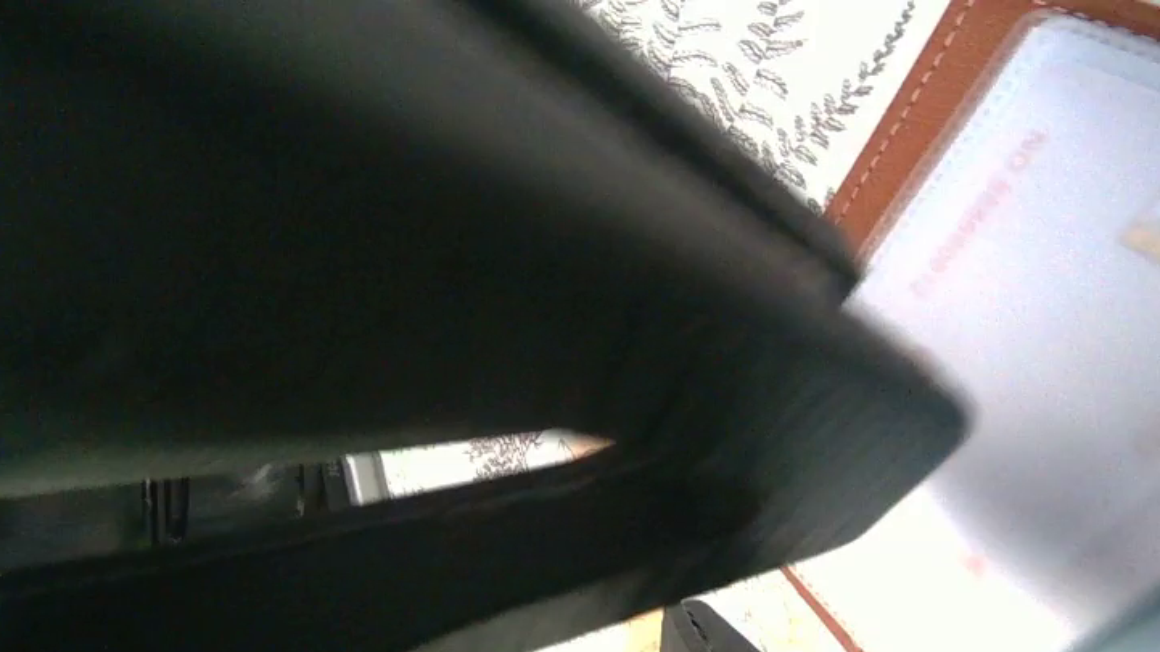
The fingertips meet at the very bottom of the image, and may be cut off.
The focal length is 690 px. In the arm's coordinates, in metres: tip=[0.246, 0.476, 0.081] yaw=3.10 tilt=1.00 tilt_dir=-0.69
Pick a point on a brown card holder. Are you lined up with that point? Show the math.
Brown card holder: pixel (970, 39)
Going straight down, the gripper lands at: (827, 579)
Error right in the image ≈ 0.033 m
Error up in the image ≈ 0.094 m
Image right, in the arm's axes = (cos(yaw), sin(yaw)) = (cos(3.10), sin(3.10)) = (-0.999, 0.042)
Image up, in the arm's axes = (-sin(yaw), cos(yaw)) = (-0.042, -0.999)
Move = error right * image right + error up * image up = 0.033 * (-0.999, 0.042) + 0.094 * (-0.042, -0.999) = (-0.037, -0.093) m
New position = tip + move = (0.246, 0.476) + (-0.037, -0.093) = (0.209, 0.383) m
Length of the move = sqrt((-0.037)^2 + (-0.093)^2) = 0.100 m
Lined up (within 0.02 m)? 0.100 >= 0.02, so no
